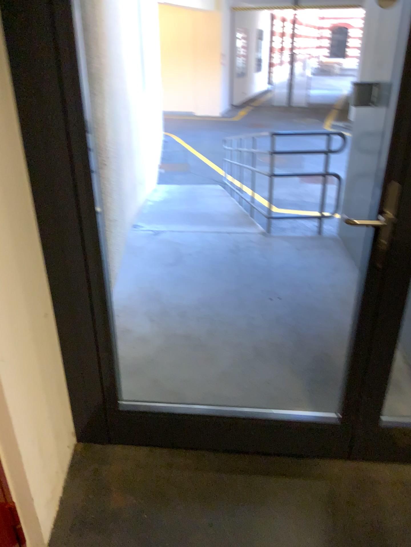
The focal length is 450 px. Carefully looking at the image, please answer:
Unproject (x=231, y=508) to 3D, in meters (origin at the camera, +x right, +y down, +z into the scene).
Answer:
(0.10, 0.88, 1.66)

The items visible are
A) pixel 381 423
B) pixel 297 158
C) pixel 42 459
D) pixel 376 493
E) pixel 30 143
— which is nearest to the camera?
pixel 30 143

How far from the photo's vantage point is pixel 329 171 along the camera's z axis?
3.71m

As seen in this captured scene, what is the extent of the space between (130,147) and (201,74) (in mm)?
734

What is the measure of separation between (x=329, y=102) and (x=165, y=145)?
4.32 feet

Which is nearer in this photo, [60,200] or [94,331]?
[60,200]

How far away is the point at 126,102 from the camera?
2564mm

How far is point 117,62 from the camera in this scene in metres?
2.51

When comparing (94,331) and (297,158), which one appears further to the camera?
(297,158)

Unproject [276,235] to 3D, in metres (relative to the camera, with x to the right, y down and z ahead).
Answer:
(0.62, -0.28, 3.94)

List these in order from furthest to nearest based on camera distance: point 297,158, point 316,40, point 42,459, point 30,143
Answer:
point 297,158 > point 316,40 > point 42,459 > point 30,143

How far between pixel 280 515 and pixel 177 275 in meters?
1.93

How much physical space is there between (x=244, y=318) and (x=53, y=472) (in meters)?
1.45

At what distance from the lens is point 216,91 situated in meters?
2.88

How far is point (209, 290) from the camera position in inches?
123

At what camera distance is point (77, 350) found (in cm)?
175

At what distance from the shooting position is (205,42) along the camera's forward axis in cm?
294

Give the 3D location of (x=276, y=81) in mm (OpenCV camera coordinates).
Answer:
(541, -1412, 3443)

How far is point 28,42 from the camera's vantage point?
1280 mm

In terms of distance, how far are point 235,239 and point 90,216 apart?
7.74 ft

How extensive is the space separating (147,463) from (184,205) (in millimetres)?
2387

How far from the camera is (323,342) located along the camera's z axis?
2.57m

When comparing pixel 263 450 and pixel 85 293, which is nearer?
pixel 85 293
